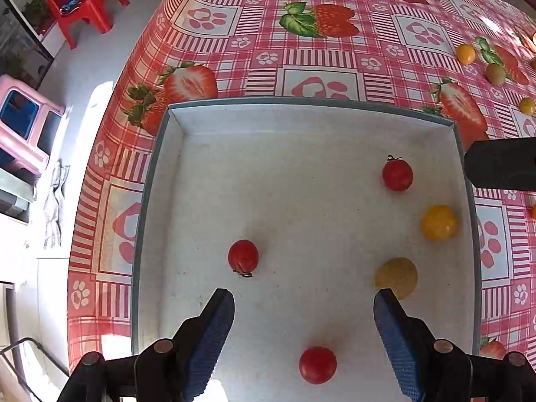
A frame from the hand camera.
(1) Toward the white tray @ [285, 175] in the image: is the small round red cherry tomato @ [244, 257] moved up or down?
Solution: up
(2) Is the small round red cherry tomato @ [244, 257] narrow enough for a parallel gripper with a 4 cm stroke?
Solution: Yes.
